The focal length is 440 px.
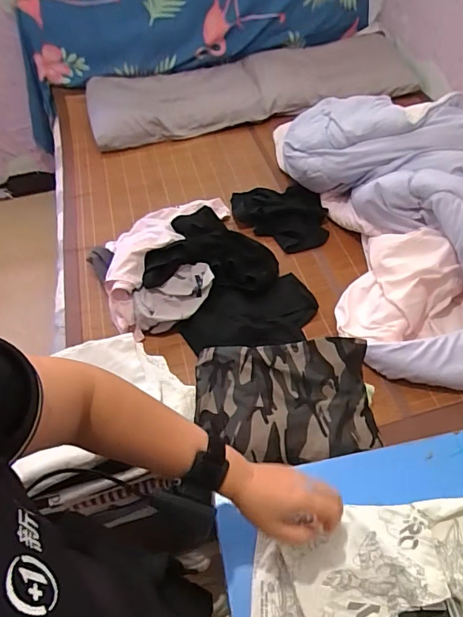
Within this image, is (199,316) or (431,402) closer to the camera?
(431,402)

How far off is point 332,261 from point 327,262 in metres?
0.016

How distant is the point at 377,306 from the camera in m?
1.079

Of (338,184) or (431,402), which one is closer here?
(431,402)

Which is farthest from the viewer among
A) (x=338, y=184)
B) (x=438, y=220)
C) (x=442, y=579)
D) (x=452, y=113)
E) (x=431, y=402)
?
(x=338, y=184)

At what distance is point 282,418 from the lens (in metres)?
0.782

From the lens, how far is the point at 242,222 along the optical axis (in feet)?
4.852

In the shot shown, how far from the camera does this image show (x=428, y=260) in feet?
3.479

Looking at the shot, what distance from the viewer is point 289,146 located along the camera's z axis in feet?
4.719

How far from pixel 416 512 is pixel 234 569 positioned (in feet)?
0.753

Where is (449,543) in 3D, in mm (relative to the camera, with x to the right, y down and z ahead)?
(260, 280, 488)

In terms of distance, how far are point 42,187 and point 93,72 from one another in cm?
73.5

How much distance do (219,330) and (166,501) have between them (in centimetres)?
72.7

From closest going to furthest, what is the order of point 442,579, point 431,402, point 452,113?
1. point 442,579
2. point 431,402
3. point 452,113

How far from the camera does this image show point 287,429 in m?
0.769

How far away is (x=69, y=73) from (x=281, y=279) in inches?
57.55

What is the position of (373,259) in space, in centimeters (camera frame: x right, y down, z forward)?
(37.8, -12.9, 115.9)

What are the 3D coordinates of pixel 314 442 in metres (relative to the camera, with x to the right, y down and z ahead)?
(0.148, 0.238, 0.749)

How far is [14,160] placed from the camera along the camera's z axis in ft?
7.877

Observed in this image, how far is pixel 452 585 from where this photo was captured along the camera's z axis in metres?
0.448

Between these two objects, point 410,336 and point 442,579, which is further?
point 410,336

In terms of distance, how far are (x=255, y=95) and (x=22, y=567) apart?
2040 millimetres

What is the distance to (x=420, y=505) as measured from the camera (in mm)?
508
